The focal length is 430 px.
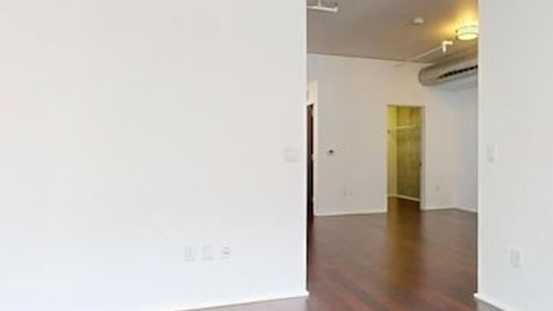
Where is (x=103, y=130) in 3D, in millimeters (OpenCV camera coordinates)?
(-1152, -162, 2903)

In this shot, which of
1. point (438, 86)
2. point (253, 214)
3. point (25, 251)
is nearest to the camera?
point (25, 251)

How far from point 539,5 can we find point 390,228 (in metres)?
3.86

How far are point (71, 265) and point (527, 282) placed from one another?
118 inches

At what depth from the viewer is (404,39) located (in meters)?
6.55

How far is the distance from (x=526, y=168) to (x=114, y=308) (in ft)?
9.52

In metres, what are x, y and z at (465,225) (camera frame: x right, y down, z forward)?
(2.78, 1.04, 6.19)

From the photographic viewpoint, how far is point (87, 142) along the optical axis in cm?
287

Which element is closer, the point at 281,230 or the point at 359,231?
the point at 281,230

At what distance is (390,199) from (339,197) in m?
2.64

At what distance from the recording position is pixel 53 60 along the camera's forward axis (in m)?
2.82

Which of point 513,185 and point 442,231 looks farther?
point 442,231

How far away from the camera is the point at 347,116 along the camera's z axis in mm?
7570

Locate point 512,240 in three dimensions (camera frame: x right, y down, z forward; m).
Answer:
(1.62, 0.59, 2.88)

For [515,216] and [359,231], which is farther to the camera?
[359,231]

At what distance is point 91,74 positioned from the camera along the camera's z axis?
9.50 feet

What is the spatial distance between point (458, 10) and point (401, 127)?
4646mm

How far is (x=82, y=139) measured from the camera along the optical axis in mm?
2858

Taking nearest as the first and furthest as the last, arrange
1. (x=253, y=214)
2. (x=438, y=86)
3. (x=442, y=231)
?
(x=253, y=214) → (x=442, y=231) → (x=438, y=86)

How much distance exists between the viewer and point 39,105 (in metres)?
2.79

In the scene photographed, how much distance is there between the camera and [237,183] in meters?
3.18

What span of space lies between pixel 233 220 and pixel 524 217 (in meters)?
1.99

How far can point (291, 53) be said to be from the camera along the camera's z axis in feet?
10.9
